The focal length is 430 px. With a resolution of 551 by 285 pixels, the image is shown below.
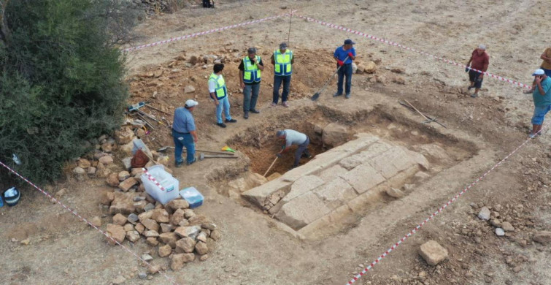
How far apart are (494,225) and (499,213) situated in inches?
14.4

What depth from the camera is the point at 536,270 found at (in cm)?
595

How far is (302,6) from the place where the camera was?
17406 mm

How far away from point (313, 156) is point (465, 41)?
7.83 metres

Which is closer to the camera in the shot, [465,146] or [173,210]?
[173,210]

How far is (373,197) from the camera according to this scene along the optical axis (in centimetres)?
760

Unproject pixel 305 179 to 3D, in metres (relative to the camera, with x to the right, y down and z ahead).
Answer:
(0.52, 0.65, 7.49)

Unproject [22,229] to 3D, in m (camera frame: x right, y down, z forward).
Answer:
(-3.79, 1.31, 6.41)

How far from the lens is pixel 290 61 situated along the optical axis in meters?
9.38

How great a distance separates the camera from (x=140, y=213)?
6602 millimetres

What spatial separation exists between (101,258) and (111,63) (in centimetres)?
375

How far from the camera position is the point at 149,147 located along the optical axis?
324 inches

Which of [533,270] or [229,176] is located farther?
[229,176]

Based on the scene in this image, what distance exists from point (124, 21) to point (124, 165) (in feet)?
13.6

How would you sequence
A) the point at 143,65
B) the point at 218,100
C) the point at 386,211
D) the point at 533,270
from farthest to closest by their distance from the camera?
1. the point at 143,65
2. the point at 218,100
3. the point at 386,211
4. the point at 533,270

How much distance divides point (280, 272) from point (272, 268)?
13 cm

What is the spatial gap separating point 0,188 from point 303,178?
4997 mm

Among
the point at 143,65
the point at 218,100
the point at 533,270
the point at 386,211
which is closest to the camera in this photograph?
the point at 533,270

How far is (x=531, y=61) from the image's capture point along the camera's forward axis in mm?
12844

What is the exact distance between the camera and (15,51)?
685 cm

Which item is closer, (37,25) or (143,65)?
(37,25)

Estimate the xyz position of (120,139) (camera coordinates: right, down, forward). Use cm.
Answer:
(-286, -5, 789)

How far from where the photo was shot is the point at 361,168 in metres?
7.87
